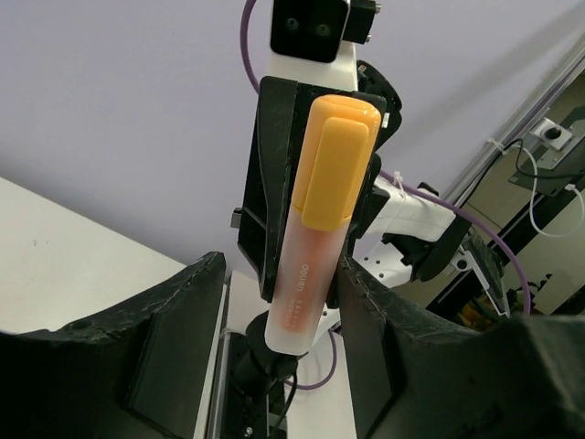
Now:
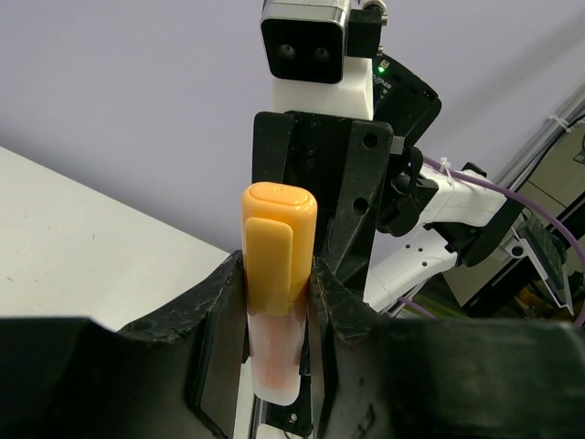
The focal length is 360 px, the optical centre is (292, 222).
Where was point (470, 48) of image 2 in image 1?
[419, 74]
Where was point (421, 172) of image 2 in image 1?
[376, 182]
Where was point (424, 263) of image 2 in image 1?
[381, 275]
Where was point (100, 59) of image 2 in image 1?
[51, 58]
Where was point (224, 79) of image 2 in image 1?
[185, 87]
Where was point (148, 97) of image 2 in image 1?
[103, 100]
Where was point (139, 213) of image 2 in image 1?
[88, 221]
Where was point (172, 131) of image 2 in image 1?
[128, 136]
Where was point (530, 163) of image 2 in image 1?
[473, 181]
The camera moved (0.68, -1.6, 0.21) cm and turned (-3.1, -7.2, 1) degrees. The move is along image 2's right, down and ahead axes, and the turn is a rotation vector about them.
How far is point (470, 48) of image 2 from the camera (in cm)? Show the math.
Same point in image 1: (419, 74)
Lens distortion: small
Corrected for the turn = (419, 74) rotated by (3.1, 7.2, -1) degrees = (474, 39)
Disparity in y = 39 - 48 = -9 px, too small to triangulate
Estimated depth ≈ 59.0 cm
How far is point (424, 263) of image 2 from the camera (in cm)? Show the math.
Same point in image 1: (381, 275)
Lens distortion: small
Corrected for the turn = (381, 275) rotated by (3.1, 7.2, -1) degrees = (431, 255)
Disparity in y = 255 - 263 = -8 px, too small to triangulate
Estimated depth ≈ 50.5 cm
